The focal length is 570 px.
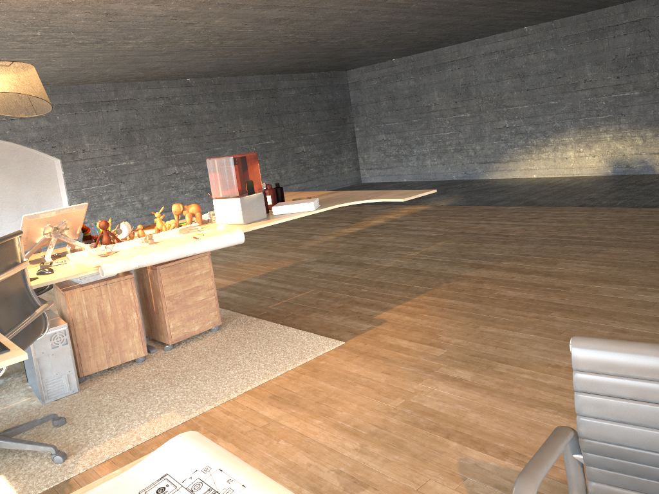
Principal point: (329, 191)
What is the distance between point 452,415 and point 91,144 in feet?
27.0

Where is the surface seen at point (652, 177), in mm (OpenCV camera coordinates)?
(4718, -204, 8288)

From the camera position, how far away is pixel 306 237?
701cm

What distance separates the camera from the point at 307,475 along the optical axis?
7.07 feet

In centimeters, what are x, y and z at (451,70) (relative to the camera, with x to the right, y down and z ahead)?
(235, -234, 1094)

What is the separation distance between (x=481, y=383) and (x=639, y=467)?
177cm

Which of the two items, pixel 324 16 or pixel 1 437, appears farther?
pixel 324 16

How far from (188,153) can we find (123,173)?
49.9 inches

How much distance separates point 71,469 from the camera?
2.41m

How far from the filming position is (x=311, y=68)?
1142 centimetres

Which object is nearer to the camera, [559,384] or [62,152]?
[559,384]

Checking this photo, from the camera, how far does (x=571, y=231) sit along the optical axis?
5.41 meters

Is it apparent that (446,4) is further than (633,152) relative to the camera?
No

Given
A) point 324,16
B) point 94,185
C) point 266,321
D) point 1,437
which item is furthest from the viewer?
point 94,185

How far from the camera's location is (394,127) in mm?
12248

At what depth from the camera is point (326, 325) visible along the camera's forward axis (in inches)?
148

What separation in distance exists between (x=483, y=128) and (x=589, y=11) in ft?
8.86

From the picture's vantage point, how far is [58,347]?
315 centimetres

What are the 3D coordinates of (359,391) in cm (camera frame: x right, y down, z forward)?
(15, 97, 277)

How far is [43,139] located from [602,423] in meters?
9.20

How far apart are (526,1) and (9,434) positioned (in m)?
6.98

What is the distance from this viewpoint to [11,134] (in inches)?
331

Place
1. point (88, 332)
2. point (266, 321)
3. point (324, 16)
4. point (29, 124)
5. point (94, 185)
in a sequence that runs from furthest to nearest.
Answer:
point (94, 185) > point (29, 124) > point (324, 16) > point (266, 321) > point (88, 332)
